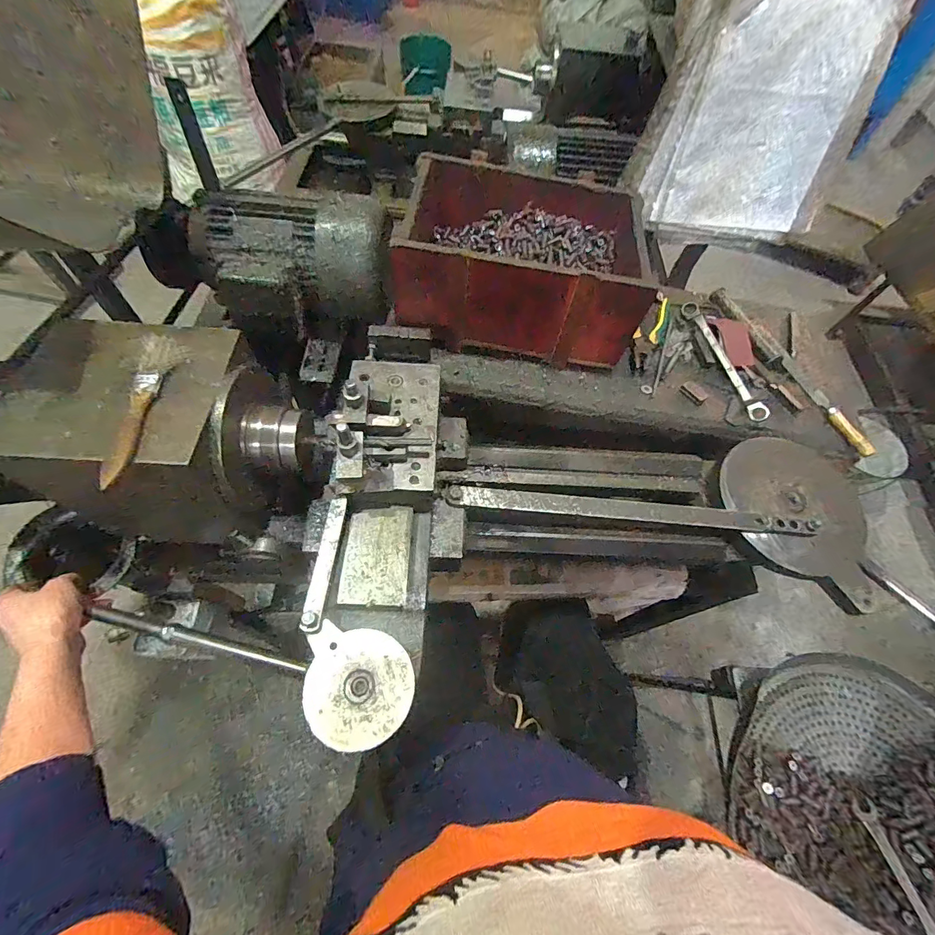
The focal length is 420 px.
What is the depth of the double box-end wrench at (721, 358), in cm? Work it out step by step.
Edge pixels: (683, 305), (764, 421)
Physical size parallel to the image plane ≈ 23.5 cm
Apparent size = sqrt((764 - 683)^2 + (421 - 305)^2) = 141 px
Distance from the camera = focal length * physical size / apparent size = 420 * 23.5 / 141 = 70.0 cm
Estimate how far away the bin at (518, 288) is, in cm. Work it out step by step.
Edge pixels: (390, 238), (658, 290)
Physical size parallel to the image plane ≈ 42.4 cm
Apparent size = sqrt((658 - 390)^2 + (290 - 238)^2) = 273 px
Distance from the camera = focal length * physical size / apparent size = 420 * 42.4 / 273 = 65.2 cm
